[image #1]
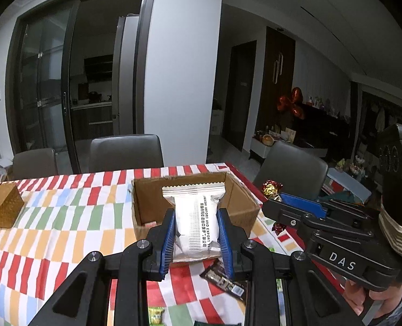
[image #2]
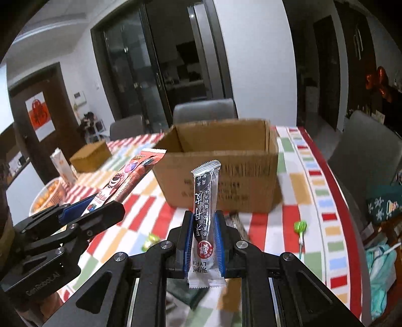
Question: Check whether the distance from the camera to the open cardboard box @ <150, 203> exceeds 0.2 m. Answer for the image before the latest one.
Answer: yes

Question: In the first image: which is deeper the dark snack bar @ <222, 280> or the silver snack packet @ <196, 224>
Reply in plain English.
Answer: Ranking the dark snack bar @ <222, 280> and the silver snack packet @ <196, 224> by depth, the farther comes out as the dark snack bar.

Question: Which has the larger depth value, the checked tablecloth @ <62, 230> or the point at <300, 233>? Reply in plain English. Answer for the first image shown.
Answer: Of the checked tablecloth @ <62, 230> and the point at <300, 233>, the camera is farther from the checked tablecloth @ <62, 230>.

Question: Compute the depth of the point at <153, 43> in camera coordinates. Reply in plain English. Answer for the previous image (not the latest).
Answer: The point at <153, 43> sits 1.039 m from the camera.

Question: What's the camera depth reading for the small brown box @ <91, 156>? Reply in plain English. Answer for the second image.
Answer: The camera's distance to the small brown box @ <91, 156> comes out to 0.597 m.

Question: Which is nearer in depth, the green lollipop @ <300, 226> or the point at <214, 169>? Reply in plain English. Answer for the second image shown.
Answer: Of the green lollipop @ <300, 226> and the point at <214, 169>, the lower depth value goes to the point at <214, 169>.

